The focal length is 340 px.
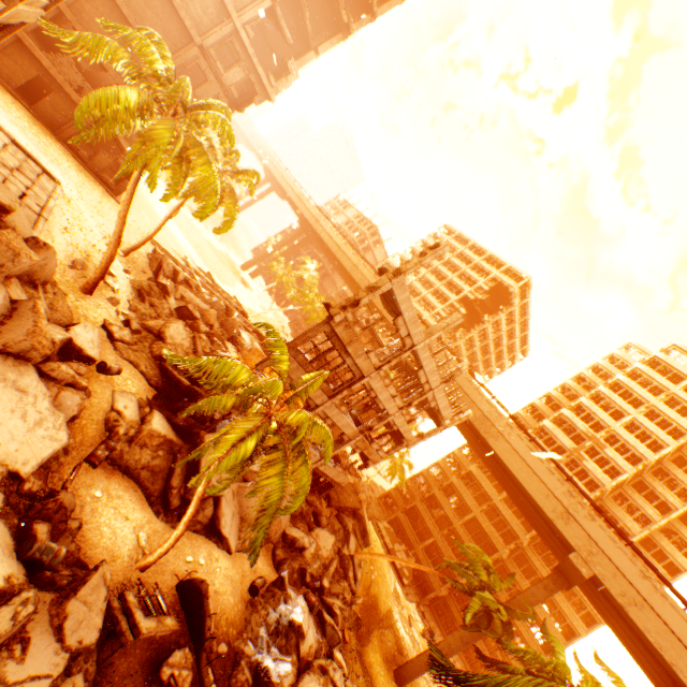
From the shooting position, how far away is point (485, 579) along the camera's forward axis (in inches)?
909

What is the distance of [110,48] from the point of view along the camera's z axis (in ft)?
45.7

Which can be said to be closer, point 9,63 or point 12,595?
point 12,595

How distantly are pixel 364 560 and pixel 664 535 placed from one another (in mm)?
47076

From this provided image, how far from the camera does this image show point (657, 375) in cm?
4603

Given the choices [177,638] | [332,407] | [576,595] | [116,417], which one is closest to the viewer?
[177,638]

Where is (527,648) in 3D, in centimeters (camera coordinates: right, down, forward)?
(1067, 1770, 1991)

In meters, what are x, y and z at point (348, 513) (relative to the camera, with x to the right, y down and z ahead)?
(0.42, 14.96, 30.20)

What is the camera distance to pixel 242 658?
1277 centimetres

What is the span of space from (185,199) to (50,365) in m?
17.4

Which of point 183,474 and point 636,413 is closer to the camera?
point 183,474

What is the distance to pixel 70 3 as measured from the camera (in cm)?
2131

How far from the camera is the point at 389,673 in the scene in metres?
28.4

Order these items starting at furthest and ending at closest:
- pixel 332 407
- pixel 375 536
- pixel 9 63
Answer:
pixel 375 536 → pixel 9 63 → pixel 332 407

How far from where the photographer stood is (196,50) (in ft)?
81.4

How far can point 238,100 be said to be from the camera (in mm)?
31469

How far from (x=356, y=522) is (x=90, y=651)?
23694mm

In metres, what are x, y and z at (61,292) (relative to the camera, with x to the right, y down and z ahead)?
(-12.33, -2.23, 15.03)

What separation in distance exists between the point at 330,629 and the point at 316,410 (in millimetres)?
11036

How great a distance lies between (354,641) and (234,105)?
140 feet

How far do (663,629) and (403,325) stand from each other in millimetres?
26262

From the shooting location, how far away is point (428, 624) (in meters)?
40.0

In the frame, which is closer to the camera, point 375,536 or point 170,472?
point 170,472
